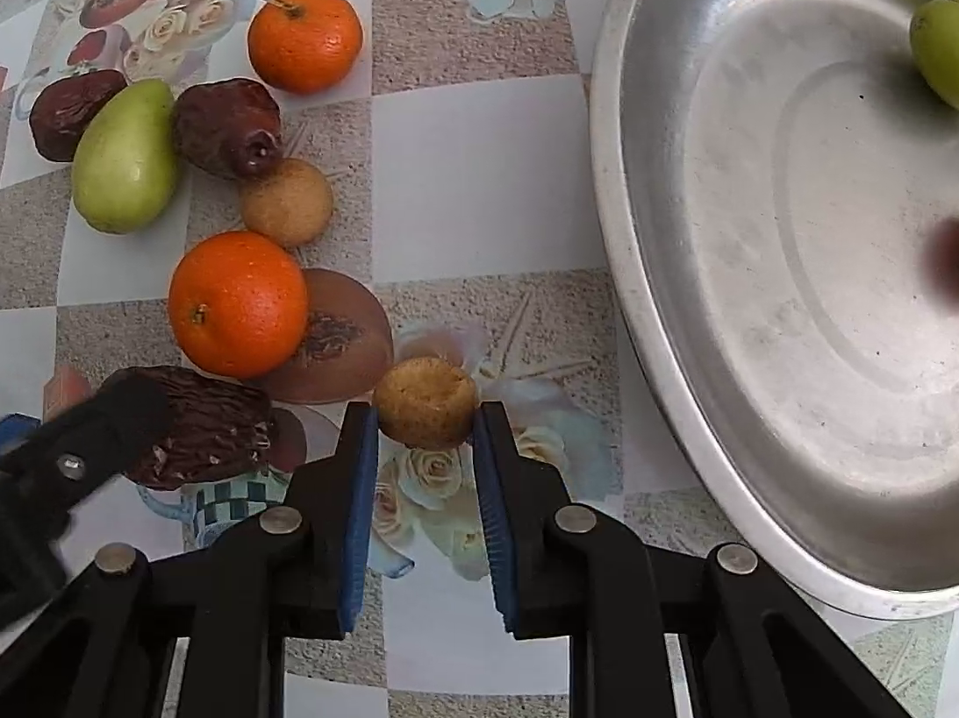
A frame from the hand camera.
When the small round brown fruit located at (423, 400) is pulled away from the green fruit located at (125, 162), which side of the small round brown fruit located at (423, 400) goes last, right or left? left
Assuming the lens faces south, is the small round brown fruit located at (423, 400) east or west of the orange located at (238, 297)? west
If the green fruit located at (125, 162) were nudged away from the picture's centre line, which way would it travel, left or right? left
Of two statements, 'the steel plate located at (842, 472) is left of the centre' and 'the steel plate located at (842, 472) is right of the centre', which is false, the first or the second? the first
